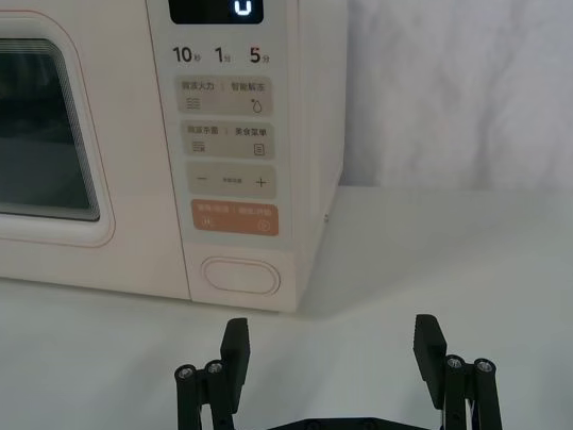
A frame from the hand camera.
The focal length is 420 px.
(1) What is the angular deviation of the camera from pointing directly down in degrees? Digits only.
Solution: 62
